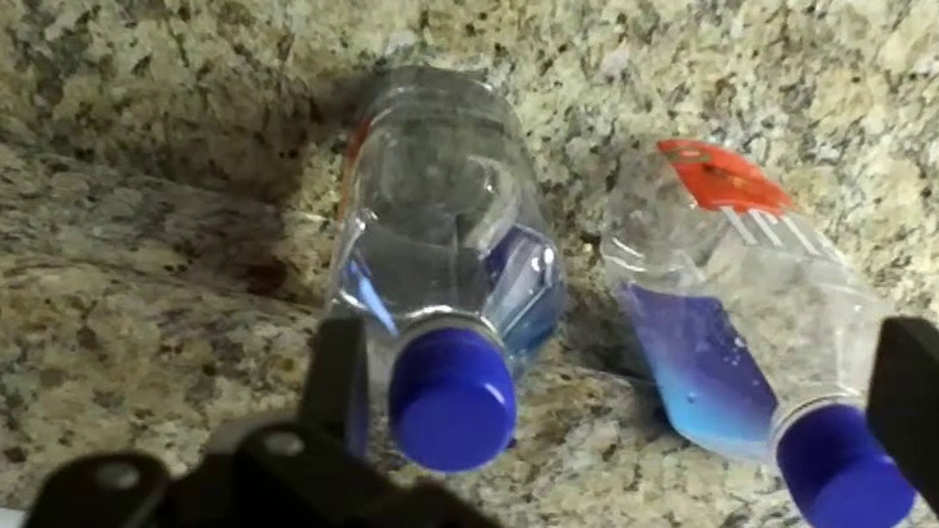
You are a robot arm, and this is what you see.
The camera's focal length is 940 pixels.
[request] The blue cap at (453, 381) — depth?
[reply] about 8.1 in
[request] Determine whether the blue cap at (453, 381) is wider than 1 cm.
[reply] yes
